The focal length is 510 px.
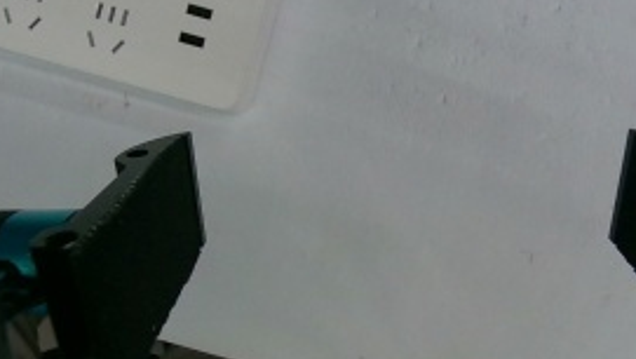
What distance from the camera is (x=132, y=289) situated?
81 mm

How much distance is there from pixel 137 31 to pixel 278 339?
6.91 inches

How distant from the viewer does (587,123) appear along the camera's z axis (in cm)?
26.4

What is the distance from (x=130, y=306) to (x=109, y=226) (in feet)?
0.044

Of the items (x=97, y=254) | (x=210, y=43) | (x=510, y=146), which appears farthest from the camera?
(x=510, y=146)

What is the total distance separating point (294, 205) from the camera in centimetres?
27.9

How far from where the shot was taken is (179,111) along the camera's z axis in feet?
0.919

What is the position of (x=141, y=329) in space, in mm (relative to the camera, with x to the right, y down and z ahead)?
(-27, 23, 83)

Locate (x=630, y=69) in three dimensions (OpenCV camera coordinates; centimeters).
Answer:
(16.8, -6.0, 26.0)

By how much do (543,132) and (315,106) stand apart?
4.87 inches

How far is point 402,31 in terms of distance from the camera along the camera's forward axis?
268 mm

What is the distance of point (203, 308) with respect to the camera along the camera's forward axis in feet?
0.945

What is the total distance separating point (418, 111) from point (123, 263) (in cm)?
21.5

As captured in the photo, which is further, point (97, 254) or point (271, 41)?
point (271, 41)

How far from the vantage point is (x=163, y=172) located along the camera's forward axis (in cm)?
9.2

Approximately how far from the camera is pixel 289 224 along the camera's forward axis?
0.281 metres

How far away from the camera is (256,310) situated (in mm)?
286

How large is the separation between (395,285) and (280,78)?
0.421 feet

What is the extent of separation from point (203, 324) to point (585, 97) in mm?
243

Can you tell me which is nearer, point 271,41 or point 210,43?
point 210,43

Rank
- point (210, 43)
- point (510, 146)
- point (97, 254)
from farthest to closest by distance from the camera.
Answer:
point (510, 146) > point (210, 43) > point (97, 254)

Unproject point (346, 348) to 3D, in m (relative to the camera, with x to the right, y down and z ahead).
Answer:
(0.016, 0.093, 0.284)

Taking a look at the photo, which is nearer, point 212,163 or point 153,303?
point 153,303
